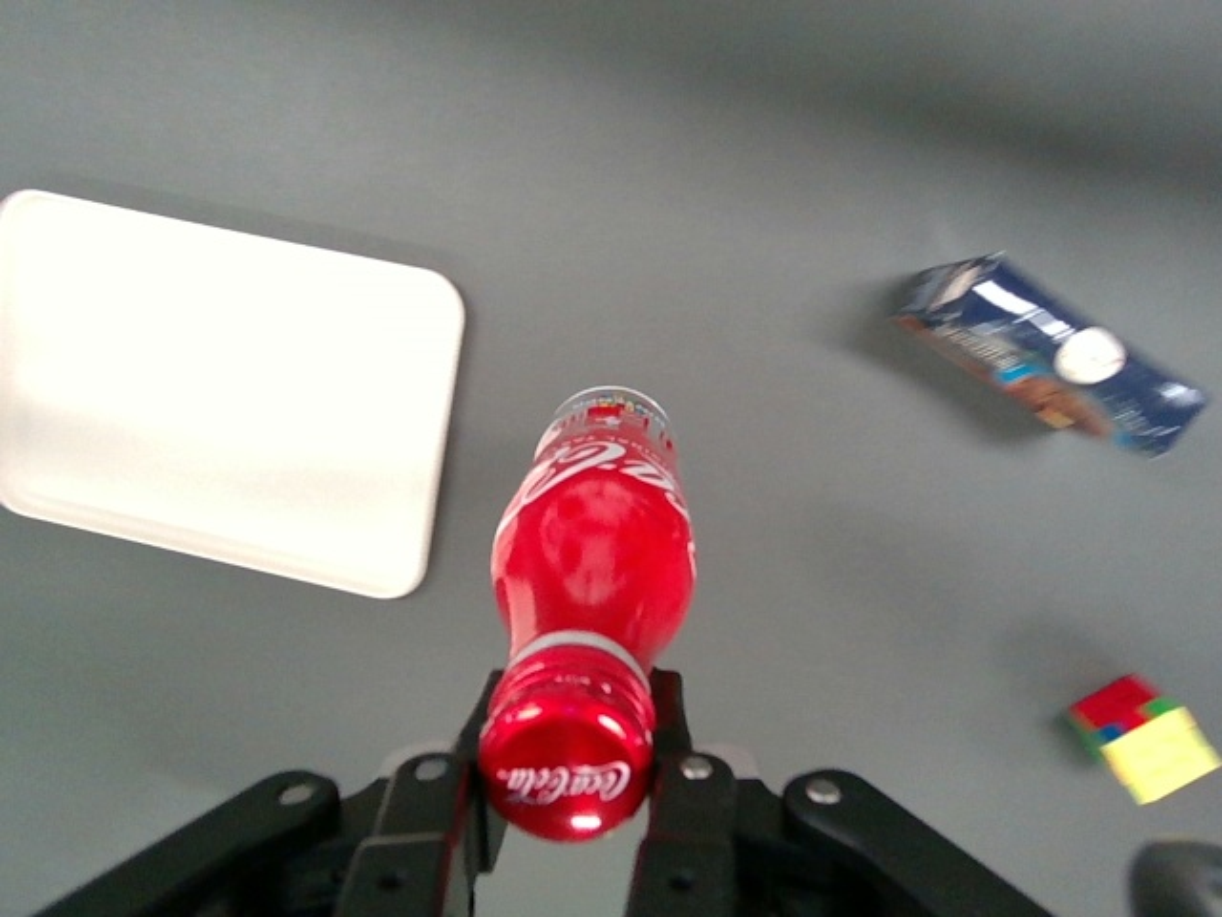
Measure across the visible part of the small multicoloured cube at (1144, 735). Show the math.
Actual size ≈ 6.9 cm
Edges: (1103, 763), (1186, 708)
Size in pixels = √((1186 − 1103)² + (763 − 708)²) = 100 px
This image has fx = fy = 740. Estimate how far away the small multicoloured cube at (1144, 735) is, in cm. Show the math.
Depth = focal length × actual size / size in pixels = 740 × 6.9 / 100 = 51.1 cm
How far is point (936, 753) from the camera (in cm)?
60.2
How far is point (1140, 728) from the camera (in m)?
0.53
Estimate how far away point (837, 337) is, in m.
0.55
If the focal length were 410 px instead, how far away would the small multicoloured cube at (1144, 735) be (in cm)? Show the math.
Depth = focal length × actual size / size in pixels = 410 × 6.9 / 100 = 28.3 cm
